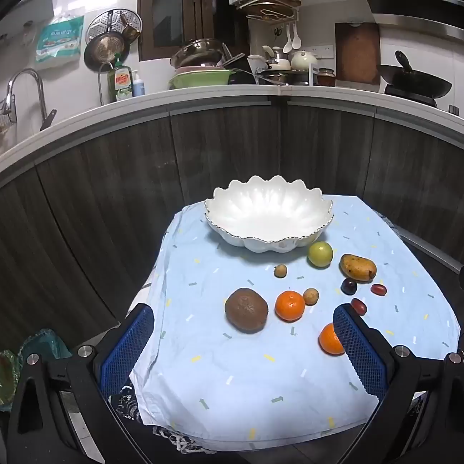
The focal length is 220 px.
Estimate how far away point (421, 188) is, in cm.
45.1
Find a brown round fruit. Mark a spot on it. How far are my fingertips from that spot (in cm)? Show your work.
Where the fingertips would meet: pixel (242, 300), depth ≈ 13.1 cm
Brown round fruit: pixel (246, 310), depth ≈ 28.1 cm
Forward = object depth - fingertip depth = 28.1 - 13.1 = 15.0 cm
Right of the fingertips ≈ 0.5 cm
Down from the fingertips ≈ 5.5 cm
Straight-line distance = sqrt(forward^2 + right^2 + down^2) = sqrt(15.0^2 + 0.5^2 + 5.5^2) = 16.0 cm
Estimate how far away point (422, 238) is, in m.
0.502
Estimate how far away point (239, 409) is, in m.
0.206
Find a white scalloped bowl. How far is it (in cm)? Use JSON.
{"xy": [268, 213], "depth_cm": 54.9}
